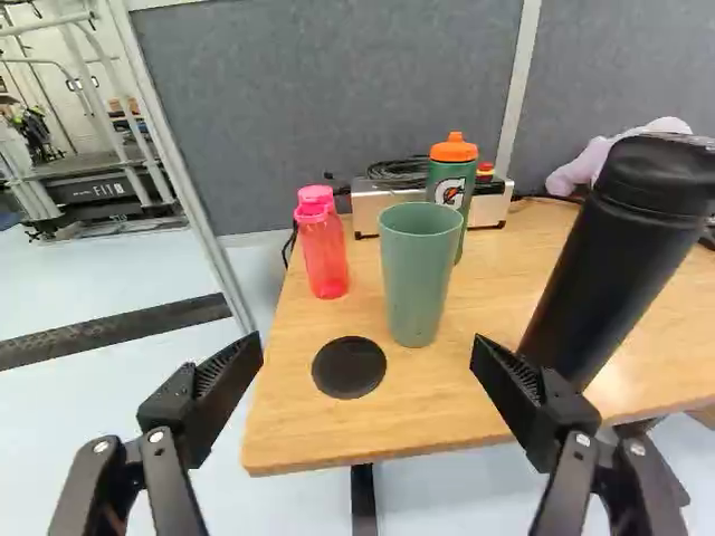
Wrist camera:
<question>Need to know the nearer one: the spot at (646, 511) or the table located at (302, 430).</question>
<answer>the spot at (646, 511)</answer>
<question>i need the depth for the spot at (421, 283)</question>
<answer>approximately 0.283 m</answer>
<question>For the spot at (108, 495) and the spot at (556, 124), whose distance to the camera is larger?</question>
<answer>the spot at (556, 124)</answer>
<question>I want the one farther from the camera, the spot at (91, 296) or the spot at (91, 412).</question>
<answer>the spot at (91, 296)</answer>
<question>Give the 3D distance separating the spot at (108, 495) and the spot at (556, 124).</question>
<answer>approximately 0.969 m</answer>
<question>What is the Euclidean distance between the table located at (302, 430) and the spot at (91, 296)?</question>
<answer>approximately 2.223 m</answer>
